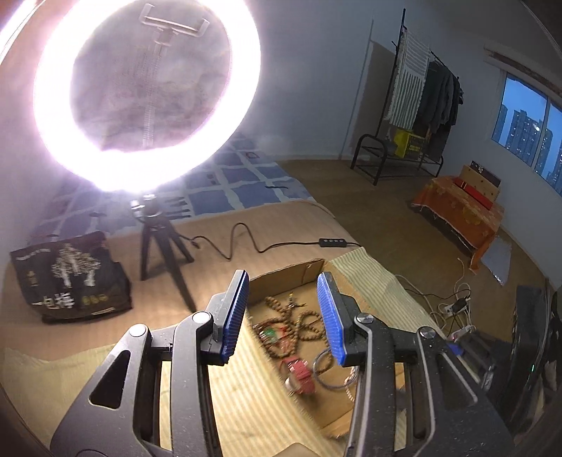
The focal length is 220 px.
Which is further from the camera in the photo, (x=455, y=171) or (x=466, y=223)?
(x=455, y=171)

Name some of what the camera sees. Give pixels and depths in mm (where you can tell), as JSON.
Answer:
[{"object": "box", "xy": [284, 277], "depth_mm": 357}, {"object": "watch", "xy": [299, 372], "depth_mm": 215}, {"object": "brown beads", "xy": [299, 323], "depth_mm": 318}, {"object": "bangle", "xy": [328, 367]}]

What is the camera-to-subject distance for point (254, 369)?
0.259 meters

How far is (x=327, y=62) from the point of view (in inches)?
55.58

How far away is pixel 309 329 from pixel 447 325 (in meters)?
0.820

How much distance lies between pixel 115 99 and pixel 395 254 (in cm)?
121.6

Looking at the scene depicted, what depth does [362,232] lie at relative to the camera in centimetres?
115.0

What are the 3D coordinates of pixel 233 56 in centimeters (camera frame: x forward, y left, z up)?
(19.1, 5.6, 19.1)

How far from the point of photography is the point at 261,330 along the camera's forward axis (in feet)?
0.999

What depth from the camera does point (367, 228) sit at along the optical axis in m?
1.193

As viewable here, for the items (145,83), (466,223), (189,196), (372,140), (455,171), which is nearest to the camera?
(145,83)

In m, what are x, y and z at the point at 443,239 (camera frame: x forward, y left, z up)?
(1.224, -1.156, -0.129)

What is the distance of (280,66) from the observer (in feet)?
4.290

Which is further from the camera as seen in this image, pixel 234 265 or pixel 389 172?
pixel 389 172

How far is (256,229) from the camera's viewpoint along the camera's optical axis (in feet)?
1.707

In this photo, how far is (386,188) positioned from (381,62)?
133.0 centimetres

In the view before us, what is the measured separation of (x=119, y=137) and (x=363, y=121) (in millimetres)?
2251

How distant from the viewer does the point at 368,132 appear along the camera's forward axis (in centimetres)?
205.7
